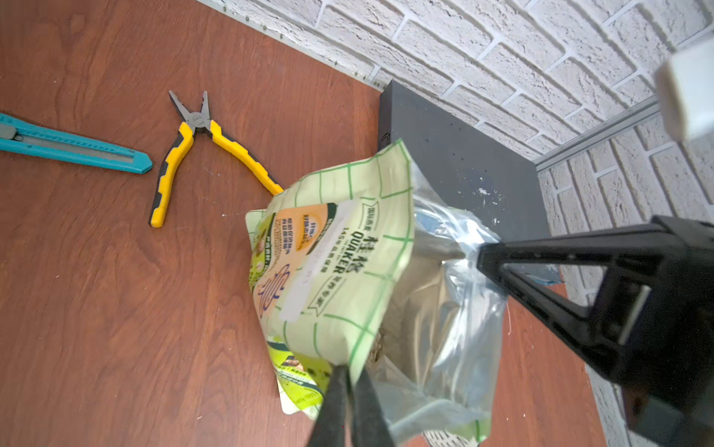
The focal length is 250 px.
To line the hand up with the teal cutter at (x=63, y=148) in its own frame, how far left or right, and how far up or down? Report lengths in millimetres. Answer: The in-plane displacement from the gripper axis to the teal cutter at (x=63, y=148) amounts to 282 mm to the left and 46 mm up.
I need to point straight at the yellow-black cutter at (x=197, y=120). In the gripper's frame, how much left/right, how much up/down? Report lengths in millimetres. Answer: Move 190 mm to the left and 63 mm up.
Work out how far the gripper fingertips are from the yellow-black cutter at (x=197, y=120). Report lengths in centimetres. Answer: It measures 33.6 cm.
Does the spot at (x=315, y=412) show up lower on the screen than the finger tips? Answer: Yes.
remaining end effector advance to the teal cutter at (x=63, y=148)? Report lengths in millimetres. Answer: 191 mm from the fingertips.
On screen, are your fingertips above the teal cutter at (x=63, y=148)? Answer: No.
